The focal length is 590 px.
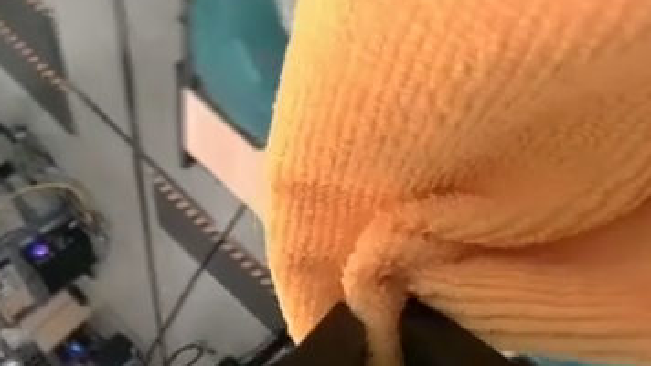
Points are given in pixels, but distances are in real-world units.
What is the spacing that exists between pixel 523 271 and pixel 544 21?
39 mm

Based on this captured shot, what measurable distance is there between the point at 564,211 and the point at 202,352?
3896 mm

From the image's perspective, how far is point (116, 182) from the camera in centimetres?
334.6

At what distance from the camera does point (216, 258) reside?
3.068 m

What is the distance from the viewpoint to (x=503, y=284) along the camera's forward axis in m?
0.095

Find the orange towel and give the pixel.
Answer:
(589,108)

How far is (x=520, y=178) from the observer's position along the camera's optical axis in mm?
97

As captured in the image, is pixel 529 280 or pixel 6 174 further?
pixel 6 174

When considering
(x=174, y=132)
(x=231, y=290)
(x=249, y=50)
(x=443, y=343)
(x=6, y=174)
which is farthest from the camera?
(x=6, y=174)

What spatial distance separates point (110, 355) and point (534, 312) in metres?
4.655

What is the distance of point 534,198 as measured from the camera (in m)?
0.097

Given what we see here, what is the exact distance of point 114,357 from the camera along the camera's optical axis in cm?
428.0

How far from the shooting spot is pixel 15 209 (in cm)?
414.6

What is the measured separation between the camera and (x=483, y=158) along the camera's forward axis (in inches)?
3.78

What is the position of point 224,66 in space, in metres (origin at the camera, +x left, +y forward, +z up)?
(0.040, 0.235, 0.045)

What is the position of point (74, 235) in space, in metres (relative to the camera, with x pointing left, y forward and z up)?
(1.727, 4.027, -0.361)

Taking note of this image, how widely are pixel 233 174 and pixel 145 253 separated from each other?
11.457ft

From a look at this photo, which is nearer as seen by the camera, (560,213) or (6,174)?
(560,213)
